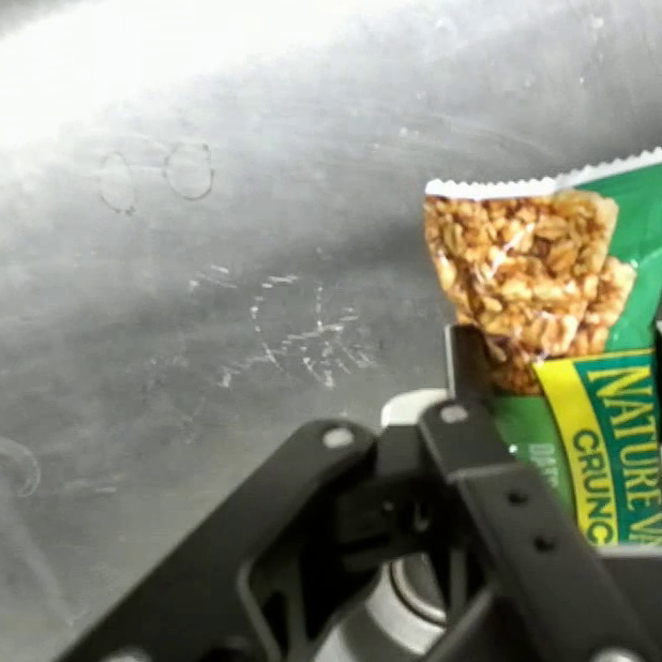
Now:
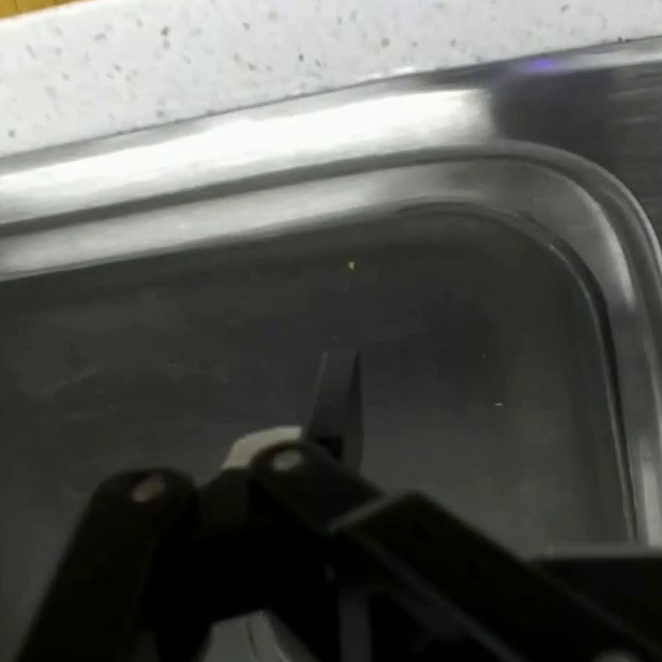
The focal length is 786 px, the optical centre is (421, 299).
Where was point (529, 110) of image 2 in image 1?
out of view
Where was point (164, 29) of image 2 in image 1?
out of view
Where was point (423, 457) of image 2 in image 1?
hidden
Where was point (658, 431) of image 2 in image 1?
out of view
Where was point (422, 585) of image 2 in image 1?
on the gripper
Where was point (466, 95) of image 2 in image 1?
out of view
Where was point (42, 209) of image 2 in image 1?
out of view
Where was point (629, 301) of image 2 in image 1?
out of view
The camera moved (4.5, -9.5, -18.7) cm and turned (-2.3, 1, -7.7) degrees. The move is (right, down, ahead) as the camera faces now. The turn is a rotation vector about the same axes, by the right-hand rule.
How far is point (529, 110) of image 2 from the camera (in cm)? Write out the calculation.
Match in image 1: out of view, so can't triangulate
Estimated depth: about 22.6 cm
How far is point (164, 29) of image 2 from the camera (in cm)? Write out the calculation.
Match in image 1: out of view, so can't triangulate
Estimated depth: about 23.2 cm
